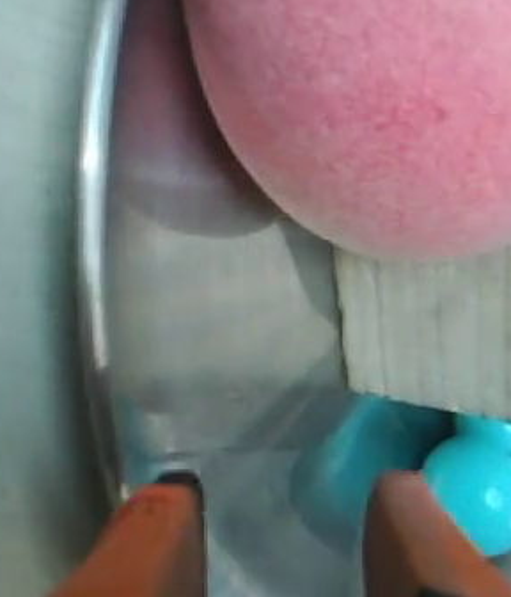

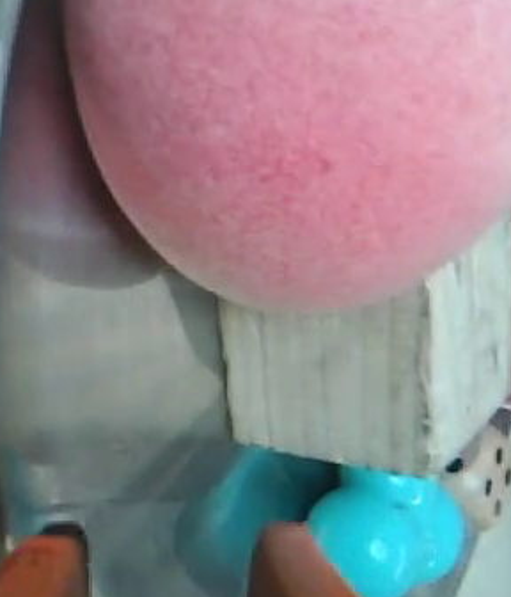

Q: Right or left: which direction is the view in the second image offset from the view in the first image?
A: right
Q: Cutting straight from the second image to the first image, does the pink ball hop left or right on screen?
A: right
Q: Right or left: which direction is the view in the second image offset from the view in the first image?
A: right
